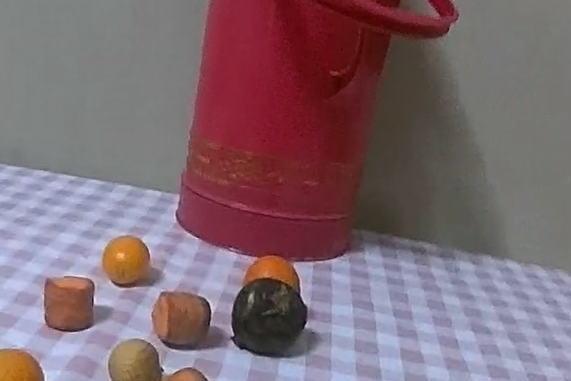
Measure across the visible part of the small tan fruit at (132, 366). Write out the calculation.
True size ≈ 2.5 cm
Opposite edges: (112, 380), (156, 352)
Size in pixels = √((156 − 112)² + (380 − 352)²) = 52 px
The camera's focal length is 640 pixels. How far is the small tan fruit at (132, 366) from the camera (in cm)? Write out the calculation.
Depth = focal length × true size / size in pixels = 640 × 2.5 / 52 = 30.8 cm
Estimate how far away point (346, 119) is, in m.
0.465
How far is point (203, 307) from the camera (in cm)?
34.7
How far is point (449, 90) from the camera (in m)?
0.560
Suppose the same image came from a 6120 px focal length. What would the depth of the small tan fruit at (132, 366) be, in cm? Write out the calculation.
Depth = focal length × true size / size in pixels = 6120 × 2.5 / 52 = 294.2 cm
